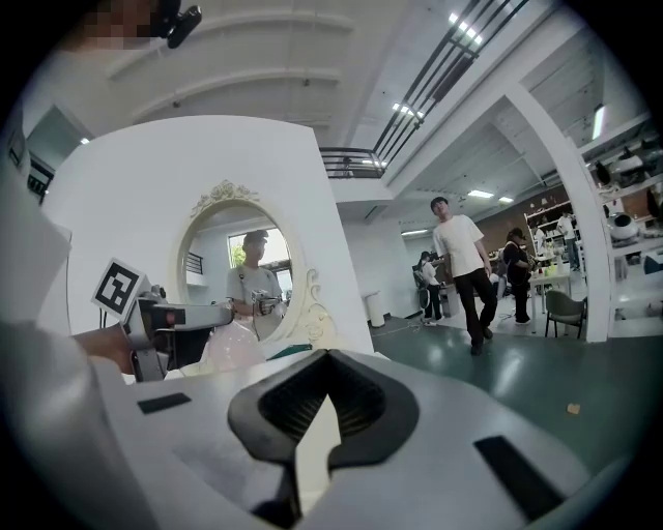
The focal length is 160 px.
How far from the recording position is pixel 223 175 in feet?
1.724

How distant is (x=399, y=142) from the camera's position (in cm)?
222.7

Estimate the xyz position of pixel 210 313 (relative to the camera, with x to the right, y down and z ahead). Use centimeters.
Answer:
(-15.8, 5.9, 17.0)

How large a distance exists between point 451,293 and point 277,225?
3489mm

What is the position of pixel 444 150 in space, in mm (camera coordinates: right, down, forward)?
(1343, -1401, 1368)

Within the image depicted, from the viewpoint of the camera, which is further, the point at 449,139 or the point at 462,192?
the point at 462,192

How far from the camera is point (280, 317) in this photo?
533 mm

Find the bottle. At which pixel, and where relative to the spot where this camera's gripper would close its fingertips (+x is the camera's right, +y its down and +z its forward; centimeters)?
[230, 348], offset (-13.6, 6.1, 7.7)

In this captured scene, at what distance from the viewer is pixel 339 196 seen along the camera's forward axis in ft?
7.231

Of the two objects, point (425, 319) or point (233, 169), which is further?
point (425, 319)

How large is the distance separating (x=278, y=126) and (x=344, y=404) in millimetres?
1099

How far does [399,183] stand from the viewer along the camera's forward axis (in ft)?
7.330

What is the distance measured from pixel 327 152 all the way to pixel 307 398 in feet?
11.042

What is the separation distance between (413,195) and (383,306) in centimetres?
241.3

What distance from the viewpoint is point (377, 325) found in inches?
120.98

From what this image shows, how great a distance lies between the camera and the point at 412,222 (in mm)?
4097

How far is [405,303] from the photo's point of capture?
3.518 m

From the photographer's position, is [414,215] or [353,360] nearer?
[353,360]
